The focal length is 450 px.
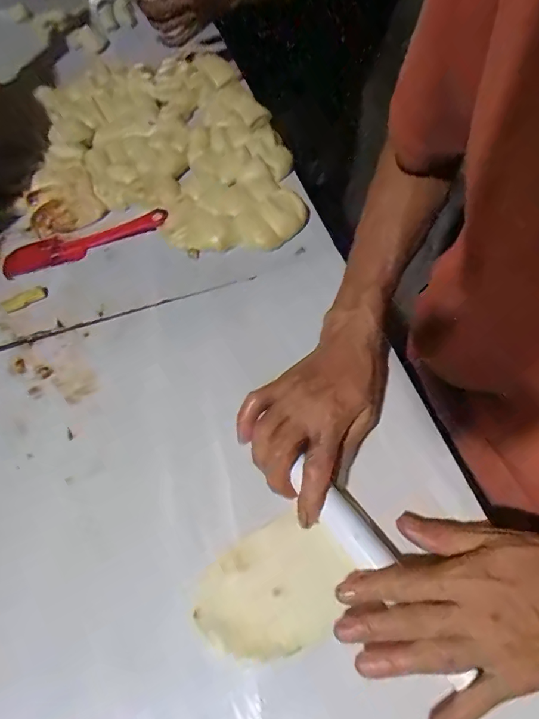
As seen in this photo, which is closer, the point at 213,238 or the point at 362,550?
the point at 362,550

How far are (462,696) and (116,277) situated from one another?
0.481 meters

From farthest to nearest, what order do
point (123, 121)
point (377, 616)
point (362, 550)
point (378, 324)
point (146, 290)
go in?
point (123, 121) > point (146, 290) > point (378, 324) > point (362, 550) > point (377, 616)

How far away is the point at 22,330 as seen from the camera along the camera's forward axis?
48.4 cm

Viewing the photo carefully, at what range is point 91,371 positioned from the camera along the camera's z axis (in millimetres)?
451

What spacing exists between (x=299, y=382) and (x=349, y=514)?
109 mm

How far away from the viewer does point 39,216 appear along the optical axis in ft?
1.878

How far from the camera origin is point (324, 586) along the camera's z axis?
0.329 m

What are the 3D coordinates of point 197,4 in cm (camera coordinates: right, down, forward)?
(-11.5, -56.9, 72.3)

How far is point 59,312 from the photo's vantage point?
490mm

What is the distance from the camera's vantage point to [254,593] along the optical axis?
328mm

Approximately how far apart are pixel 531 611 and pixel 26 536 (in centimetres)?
37.9

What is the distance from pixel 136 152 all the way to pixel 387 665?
637mm

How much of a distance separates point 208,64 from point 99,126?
26.2 cm

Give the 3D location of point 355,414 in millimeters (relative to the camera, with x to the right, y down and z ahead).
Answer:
(67, 43, 352)

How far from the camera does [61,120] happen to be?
68.0 centimetres

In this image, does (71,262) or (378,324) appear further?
(71,262)

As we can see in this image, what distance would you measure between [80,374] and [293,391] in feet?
0.735

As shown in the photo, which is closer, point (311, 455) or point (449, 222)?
point (311, 455)

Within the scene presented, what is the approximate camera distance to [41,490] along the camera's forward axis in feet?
1.307

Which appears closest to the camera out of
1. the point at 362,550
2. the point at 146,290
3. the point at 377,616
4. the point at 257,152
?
the point at 377,616

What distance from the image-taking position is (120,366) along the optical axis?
1.480 feet

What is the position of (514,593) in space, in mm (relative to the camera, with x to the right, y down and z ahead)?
(146, 140, 270)
